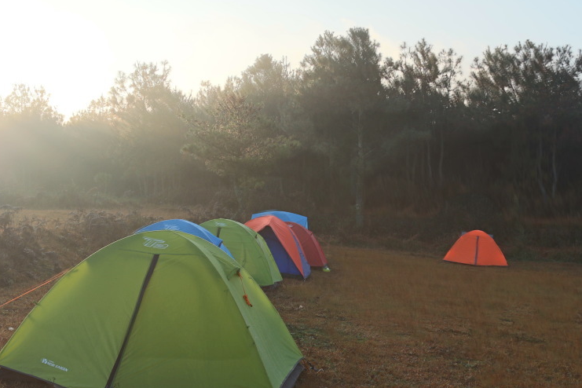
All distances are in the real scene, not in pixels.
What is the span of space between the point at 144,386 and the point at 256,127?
73.4 feet

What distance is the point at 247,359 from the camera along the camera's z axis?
223 inches

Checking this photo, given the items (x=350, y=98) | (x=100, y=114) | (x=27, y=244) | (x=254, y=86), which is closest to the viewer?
(x=27, y=244)

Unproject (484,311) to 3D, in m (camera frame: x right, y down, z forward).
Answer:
(4.34, 2.63, 11.00)

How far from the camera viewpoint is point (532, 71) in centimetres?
2607

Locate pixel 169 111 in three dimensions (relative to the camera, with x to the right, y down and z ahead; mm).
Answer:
(-10604, -7188, 44436)

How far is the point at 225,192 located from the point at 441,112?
50.6 ft

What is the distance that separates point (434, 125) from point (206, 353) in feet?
84.5

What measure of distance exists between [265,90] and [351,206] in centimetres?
1393

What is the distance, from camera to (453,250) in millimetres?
19609

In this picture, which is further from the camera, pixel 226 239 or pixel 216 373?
pixel 226 239

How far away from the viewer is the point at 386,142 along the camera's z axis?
1066 inches

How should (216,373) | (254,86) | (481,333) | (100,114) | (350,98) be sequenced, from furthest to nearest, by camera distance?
(100,114) → (254,86) → (350,98) → (481,333) → (216,373)

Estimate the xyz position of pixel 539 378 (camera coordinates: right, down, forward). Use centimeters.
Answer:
(344, 255, 674)

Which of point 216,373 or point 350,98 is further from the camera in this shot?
point 350,98

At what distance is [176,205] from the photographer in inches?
1510

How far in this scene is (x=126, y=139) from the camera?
1764 inches

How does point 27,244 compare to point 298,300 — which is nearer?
point 298,300

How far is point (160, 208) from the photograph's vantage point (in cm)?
3562

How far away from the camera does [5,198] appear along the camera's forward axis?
30515mm

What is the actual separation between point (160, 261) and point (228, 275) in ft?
2.80

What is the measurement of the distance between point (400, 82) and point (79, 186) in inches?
1261

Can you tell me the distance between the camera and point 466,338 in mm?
8700
